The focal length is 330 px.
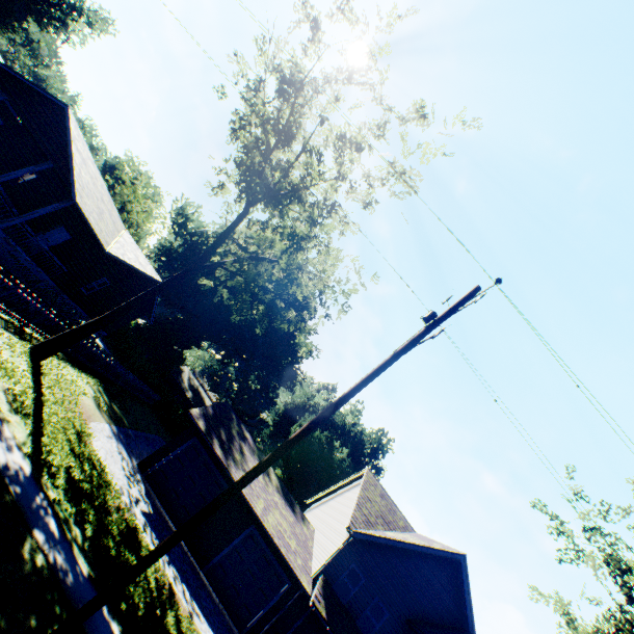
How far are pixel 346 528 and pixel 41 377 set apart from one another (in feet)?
52.8

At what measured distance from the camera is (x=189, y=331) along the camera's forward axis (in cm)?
4320

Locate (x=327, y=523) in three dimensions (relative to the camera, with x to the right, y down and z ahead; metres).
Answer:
(0.72, 13.60, 21.92)

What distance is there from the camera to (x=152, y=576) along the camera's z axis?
35.7 feet

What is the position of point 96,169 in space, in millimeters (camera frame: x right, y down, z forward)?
(-13738, -9160, 20753)

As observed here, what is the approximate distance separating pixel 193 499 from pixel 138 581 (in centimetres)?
777

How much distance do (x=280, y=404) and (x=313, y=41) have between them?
51.2 metres

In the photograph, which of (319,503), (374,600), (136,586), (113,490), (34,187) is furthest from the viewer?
(319,503)

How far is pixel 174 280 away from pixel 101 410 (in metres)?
8.17

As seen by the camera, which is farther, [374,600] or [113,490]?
[374,600]

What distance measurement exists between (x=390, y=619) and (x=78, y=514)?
55.5ft

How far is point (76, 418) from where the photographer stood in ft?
42.8

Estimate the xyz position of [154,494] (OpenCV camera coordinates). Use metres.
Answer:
(-8.26, 8.99, 16.89)

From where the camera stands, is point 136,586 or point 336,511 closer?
point 136,586

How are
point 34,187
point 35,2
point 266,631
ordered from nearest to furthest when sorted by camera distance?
point 266,631, point 34,187, point 35,2

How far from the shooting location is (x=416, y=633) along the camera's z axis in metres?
16.6

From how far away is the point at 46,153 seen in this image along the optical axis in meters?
16.9

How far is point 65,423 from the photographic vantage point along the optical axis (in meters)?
11.9

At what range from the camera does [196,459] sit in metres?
18.0

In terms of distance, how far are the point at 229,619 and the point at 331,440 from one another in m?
35.2

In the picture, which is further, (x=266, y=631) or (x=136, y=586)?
(x=266, y=631)

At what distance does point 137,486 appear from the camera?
15146 millimetres

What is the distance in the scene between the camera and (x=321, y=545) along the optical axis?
19653 mm
